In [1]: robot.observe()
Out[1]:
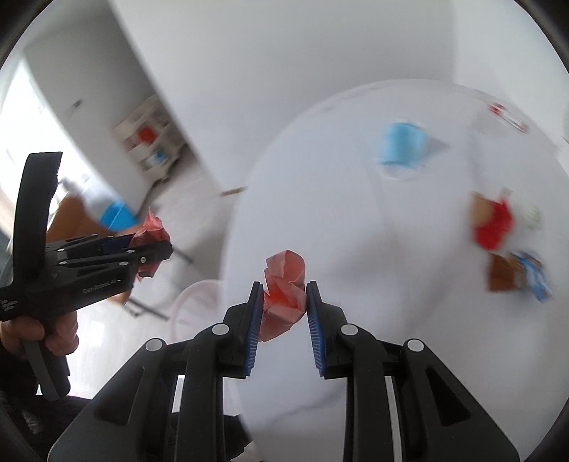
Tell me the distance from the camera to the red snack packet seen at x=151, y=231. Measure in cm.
It's roughly 17.7 cm from the lens.
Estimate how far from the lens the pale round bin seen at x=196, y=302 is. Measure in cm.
The depth is 60.7 cm.
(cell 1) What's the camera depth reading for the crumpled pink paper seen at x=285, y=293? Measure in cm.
Depth: 12.9 cm.
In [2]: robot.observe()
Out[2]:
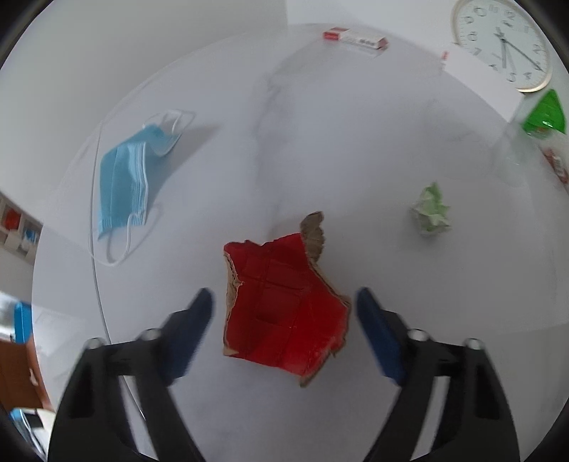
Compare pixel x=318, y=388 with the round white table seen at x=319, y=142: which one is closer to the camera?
That's pixel x=318, y=388.
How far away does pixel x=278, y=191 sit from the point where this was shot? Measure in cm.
Looks like 17.7 cm.
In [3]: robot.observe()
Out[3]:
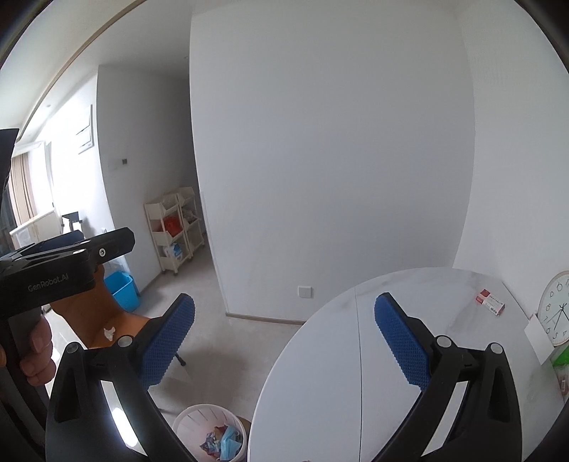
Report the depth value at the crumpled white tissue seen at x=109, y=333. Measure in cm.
Around 83.7 cm.
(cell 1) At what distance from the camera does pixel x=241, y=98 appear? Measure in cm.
99.0 cm, roughly.
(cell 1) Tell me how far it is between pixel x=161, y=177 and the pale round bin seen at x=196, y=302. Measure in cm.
I'd say 198.1 cm.
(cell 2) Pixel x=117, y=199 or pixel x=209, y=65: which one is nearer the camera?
Should be pixel x=117, y=199.
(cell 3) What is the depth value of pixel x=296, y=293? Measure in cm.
It's about 144.6 cm away.
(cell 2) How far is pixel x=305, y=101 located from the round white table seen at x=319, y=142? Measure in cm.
It comes to 7.9 cm.
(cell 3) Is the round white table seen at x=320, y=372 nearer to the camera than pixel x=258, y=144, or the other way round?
Going with the round white table seen at x=320, y=372.
